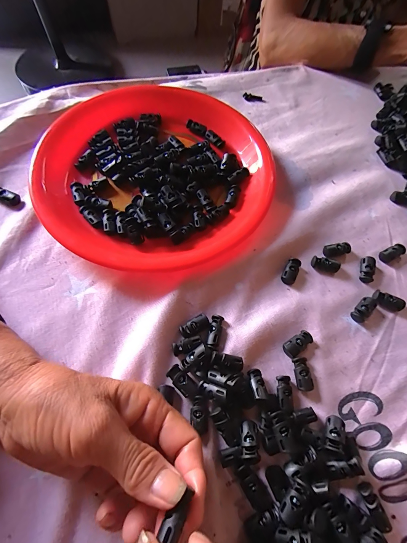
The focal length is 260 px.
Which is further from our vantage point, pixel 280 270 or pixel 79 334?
pixel 280 270

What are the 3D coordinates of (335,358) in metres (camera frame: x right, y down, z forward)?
(0.121, 0.080, 0.237)

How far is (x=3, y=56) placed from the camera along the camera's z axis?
41.86 inches

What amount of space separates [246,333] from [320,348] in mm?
71

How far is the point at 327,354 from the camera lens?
0.775ft

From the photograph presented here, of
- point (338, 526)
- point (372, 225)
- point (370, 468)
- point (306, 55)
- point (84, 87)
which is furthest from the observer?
point (306, 55)

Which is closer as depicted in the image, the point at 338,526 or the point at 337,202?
the point at 338,526

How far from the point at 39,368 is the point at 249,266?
0.191 m

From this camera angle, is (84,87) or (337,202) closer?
(337,202)

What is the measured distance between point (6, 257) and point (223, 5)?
1523 mm

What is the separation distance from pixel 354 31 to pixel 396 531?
22.98 inches

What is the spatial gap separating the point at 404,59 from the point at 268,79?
0.189 meters

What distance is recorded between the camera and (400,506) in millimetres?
196

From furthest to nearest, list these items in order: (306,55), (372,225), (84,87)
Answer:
(306,55)
(84,87)
(372,225)

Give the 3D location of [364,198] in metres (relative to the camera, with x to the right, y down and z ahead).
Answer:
(0.195, -0.088, 0.313)

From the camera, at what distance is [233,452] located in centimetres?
19.6

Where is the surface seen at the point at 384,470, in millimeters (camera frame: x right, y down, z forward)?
(141, 154, 200)

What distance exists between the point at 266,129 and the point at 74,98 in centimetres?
25.9

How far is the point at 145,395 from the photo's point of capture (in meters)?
0.178

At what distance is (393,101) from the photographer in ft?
1.243

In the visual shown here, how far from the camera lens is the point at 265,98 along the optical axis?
37.9 cm

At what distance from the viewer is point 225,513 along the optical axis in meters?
0.188

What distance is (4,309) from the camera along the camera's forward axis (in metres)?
0.236
